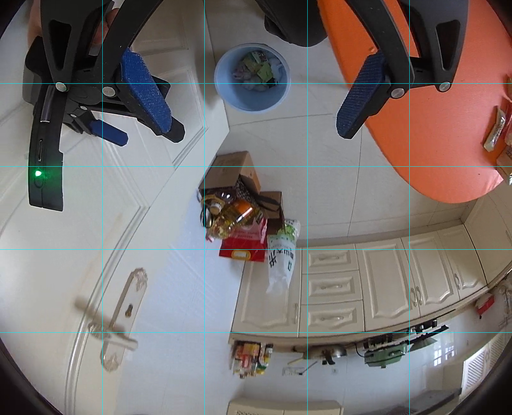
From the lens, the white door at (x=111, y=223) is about 315 mm away.
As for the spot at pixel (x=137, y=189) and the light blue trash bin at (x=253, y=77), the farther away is the light blue trash bin at (x=253, y=77).
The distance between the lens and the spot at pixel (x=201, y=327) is 786 mm.
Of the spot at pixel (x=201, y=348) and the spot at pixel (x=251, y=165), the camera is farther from the spot at pixel (x=251, y=165).
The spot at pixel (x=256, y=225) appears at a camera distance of 1144 mm.
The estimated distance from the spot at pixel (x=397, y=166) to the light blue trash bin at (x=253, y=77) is 711 mm.
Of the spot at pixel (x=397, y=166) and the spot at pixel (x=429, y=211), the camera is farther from the spot at pixel (x=429, y=211).
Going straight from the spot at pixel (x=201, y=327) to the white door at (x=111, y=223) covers 761 mm.
